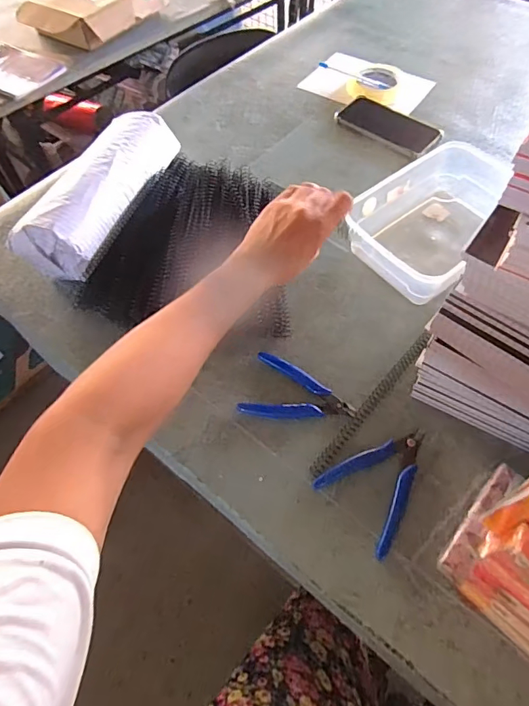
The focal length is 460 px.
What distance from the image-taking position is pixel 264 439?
49.1 centimetres

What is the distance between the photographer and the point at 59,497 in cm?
29.0

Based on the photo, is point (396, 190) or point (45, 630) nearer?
point (45, 630)

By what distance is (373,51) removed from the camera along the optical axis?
0.864 meters

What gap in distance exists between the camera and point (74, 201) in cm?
54.4

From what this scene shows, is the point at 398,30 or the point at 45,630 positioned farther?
the point at 398,30

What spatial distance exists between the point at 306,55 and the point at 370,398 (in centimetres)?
73.2

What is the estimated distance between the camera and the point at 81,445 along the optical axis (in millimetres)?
297

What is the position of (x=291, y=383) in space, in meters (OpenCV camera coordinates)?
(0.031, 0.030, 0.519)

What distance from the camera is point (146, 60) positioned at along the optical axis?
4.322ft

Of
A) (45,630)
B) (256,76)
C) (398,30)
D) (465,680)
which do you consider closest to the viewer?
(45,630)

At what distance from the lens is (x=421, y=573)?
42.4 centimetres

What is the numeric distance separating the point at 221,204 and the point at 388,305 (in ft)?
0.802

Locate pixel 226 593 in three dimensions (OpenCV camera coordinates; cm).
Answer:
(-9.3, 60.5, 126.9)

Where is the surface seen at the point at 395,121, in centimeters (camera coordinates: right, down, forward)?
(22.5, -39.9, 73.2)

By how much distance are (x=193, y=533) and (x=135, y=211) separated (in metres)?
0.959

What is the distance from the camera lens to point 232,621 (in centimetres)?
124.9

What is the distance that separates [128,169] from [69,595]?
511mm

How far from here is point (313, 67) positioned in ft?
2.721

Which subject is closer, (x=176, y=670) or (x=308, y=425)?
(x=308, y=425)

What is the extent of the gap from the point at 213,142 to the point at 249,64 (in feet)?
0.795

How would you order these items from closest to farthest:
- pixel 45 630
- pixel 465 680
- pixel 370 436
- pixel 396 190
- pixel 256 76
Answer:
pixel 45 630 → pixel 465 680 → pixel 370 436 → pixel 396 190 → pixel 256 76

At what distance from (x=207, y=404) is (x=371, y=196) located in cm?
33.6
